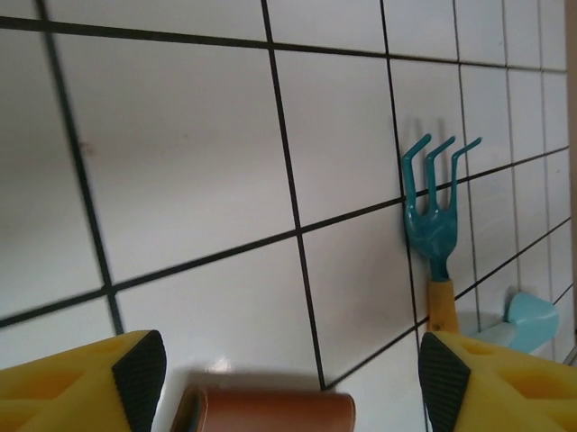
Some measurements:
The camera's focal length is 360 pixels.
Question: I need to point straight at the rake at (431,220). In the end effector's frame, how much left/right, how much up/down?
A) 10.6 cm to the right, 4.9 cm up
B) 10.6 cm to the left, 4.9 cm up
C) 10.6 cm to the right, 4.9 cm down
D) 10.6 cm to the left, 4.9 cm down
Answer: C) 10.6 cm to the right, 4.9 cm down

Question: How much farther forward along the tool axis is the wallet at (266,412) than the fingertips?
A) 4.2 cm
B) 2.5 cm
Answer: A) 4.2 cm

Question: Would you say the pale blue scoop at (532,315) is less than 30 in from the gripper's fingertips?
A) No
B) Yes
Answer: B) Yes

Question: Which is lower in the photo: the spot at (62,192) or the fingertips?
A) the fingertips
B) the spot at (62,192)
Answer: A) the fingertips

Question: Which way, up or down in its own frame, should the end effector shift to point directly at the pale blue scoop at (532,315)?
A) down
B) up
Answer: A) down

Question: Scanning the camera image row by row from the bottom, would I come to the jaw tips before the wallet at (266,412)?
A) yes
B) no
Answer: B) no

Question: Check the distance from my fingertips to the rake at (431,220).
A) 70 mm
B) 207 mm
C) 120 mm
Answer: B) 207 mm

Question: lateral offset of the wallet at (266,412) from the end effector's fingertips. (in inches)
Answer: 0.4 in to the left

